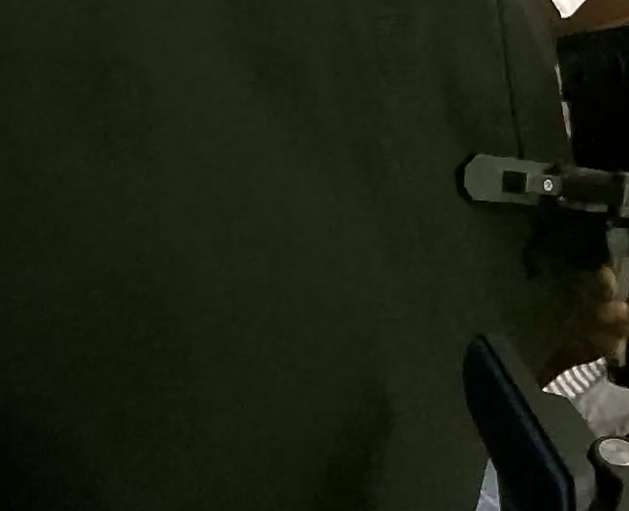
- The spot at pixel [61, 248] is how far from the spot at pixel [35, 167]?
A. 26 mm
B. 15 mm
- B.
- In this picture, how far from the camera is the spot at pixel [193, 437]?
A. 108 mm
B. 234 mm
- A.
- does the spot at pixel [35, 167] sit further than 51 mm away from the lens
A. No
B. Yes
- B.
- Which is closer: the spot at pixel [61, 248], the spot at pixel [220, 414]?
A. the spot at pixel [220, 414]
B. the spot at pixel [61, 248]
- B.
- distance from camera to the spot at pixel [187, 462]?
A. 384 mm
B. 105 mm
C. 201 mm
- B.
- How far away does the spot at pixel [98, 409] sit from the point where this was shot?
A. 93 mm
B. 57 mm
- A.
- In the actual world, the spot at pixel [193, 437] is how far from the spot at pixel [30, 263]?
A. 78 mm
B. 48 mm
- B.
